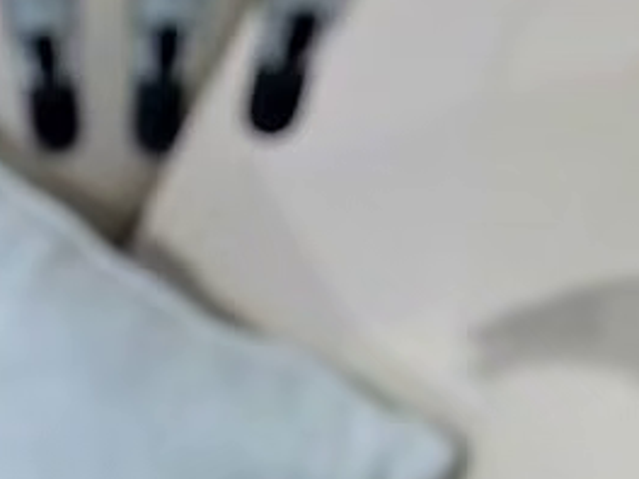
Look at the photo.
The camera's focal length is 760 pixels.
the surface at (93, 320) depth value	273 millimetres
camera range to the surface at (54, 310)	274 millimetres
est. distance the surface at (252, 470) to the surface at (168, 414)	34 millimetres
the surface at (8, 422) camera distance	258 millimetres
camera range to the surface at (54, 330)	270 millimetres
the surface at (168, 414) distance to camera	256 millimetres
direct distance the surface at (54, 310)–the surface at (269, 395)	87 millimetres
